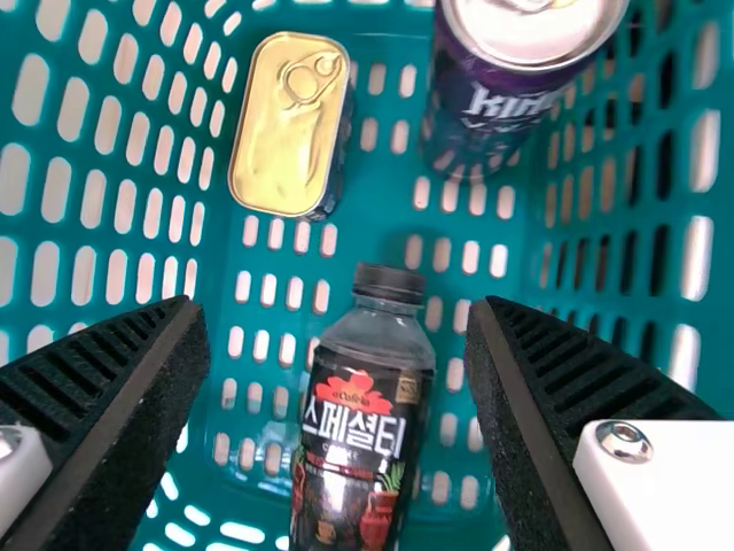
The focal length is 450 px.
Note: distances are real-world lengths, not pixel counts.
Question: distance from the point at x=96, y=266 to the point at x=130, y=214? Use a full sentence.
Answer: From the point at x=96, y=266 to the point at x=130, y=214 it is 3.1 centimetres.

Question: Need to know the nearer one: the point at x=250, y=173 or the point at x=96, y=266. Use a full sentence.
Answer: In this photo, of the point at x=250, y=173 and the point at x=96, y=266, the one closer to the camera is the point at x=96, y=266.

Question: how far the point at x=78, y=51 from the point at x=250, y=173
Use a full sentence.
Answer: A string stretched from the point at x=78, y=51 to the point at x=250, y=173 would measure 9.3 centimetres.

Question: Quick one: how much further out is the point at x=218, y=338 than the point at x=78, y=51? Use a full sentence.
Answer: Along the viewing axis, the point at x=218, y=338 lies beyond the point at x=78, y=51 by 12.1 centimetres.

Question: How far off is the point at x=79, y=515 from whoever took this picture? Use a full sentence.
Answer: As far as I can tell, the point at x=79, y=515 is 6.3 centimetres from the camera.

Question: The point at x=130, y=214 — depth? Use a full sentence.
Answer: From where the picture was taken, the point at x=130, y=214 is about 21.5 centimetres away.

